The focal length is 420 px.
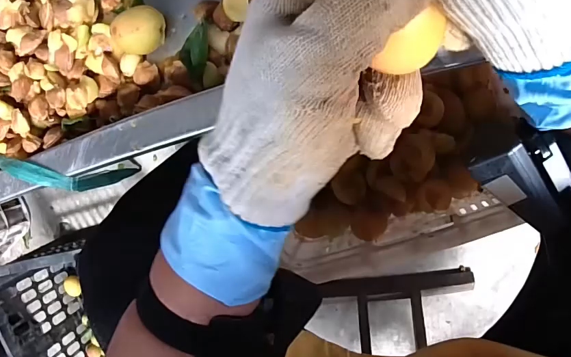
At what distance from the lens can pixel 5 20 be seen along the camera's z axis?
13.21 inches

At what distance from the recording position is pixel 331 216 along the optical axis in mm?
577

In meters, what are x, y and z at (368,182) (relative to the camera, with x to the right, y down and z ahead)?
(0.108, 0.005, 0.545)

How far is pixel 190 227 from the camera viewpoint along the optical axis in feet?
0.615

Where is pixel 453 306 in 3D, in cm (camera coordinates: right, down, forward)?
(31.7, 24.8, 73.8)

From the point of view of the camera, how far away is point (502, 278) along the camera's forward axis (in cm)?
69.3

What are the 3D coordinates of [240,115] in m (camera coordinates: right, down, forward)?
(-0.019, -0.025, 0.170)

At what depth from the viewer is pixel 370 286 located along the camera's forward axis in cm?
73.1

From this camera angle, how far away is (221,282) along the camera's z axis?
197 mm

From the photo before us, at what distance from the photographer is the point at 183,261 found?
193mm

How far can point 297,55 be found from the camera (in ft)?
0.494

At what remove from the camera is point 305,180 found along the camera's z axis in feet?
0.597
